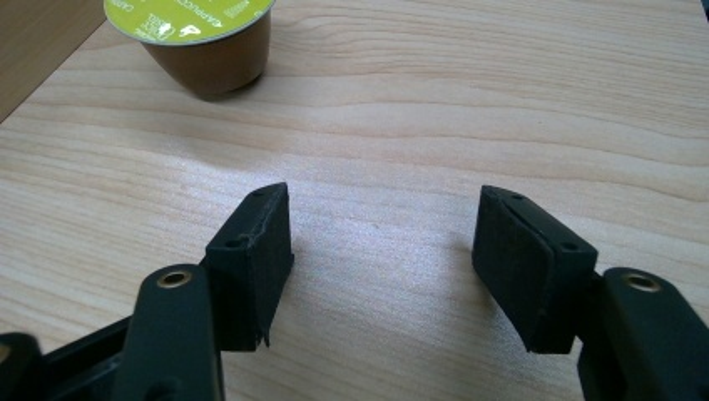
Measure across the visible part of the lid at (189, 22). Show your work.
Physical size ≈ 4.1 cm
Endpoints: (111, 22), (253, 22)
Size in the image = 253 - 111 = 142 px
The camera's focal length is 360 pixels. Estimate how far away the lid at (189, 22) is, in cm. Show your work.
Depth = focal length × physical size / size in the image = 360 × 4.1 / 142 = 10.4 cm
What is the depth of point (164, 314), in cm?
5.2
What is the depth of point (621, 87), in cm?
14.3
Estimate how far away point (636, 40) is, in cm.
15.7
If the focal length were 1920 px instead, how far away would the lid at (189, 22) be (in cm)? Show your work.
Depth = focal length × physical size / size in the image = 1920 × 4.1 / 142 = 55.4 cm
